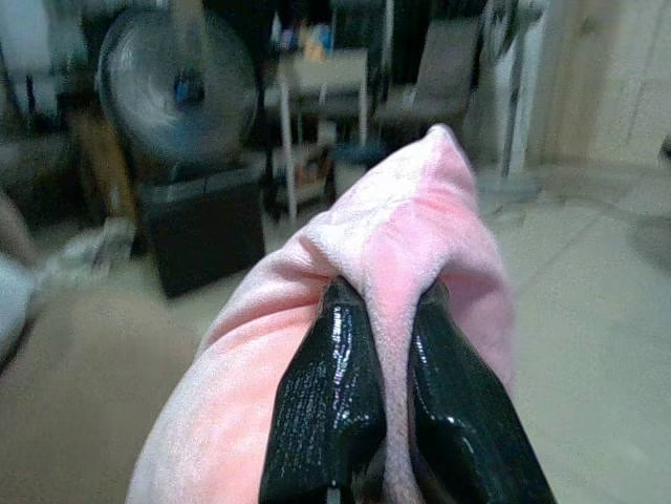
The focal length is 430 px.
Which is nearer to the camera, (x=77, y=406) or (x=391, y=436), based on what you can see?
(x=391, y=436)

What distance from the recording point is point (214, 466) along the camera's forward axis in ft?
0.28

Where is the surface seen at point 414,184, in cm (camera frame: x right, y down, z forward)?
(3.1, -2.6, 16.6)

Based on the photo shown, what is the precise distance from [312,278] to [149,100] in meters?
1.30

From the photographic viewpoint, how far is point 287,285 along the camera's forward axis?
121mm

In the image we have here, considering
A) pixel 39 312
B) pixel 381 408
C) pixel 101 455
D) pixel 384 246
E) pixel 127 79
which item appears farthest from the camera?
pixel 127 79

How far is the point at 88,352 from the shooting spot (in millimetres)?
486

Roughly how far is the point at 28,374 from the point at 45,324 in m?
0.11

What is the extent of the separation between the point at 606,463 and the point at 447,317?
967mm

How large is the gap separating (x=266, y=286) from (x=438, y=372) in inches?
2.94

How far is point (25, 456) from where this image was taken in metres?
0.35

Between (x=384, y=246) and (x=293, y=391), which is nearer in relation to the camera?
(x=293, y=391)

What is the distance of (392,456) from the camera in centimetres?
6.4

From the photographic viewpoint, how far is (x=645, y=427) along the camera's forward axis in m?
0.86

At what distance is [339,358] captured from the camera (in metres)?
0.06

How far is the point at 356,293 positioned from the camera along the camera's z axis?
7.6 cm

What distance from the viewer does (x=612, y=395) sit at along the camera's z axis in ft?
3.00

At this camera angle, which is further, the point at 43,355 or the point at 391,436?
the point at 43,355

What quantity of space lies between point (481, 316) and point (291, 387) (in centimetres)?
6.5

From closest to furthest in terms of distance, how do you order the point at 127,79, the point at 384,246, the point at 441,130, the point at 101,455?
1. the point at 384,246
2. the point at 441,130
3. the point at 101,455
4. the point at 127,79

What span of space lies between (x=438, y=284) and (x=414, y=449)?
0.099 feet

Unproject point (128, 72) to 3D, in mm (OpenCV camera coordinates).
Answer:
(-571, -497, 1189)

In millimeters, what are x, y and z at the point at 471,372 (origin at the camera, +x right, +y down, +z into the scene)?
(20, 18, 63)
